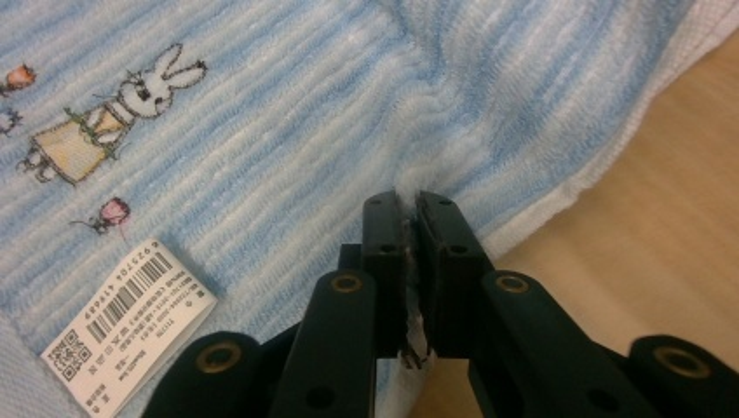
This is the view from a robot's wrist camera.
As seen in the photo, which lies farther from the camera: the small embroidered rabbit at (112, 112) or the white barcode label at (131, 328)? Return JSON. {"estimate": "small embroidered rabbit"}
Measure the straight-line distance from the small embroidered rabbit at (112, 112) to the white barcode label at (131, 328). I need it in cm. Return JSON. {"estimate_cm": 6.3}
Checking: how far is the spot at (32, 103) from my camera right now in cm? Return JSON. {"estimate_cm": 10.8}
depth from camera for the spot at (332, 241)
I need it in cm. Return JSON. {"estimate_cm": 9.7}
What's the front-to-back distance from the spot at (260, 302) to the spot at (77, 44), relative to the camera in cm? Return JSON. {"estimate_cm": 2.5}
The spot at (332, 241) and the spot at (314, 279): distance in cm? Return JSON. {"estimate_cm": 1.1}
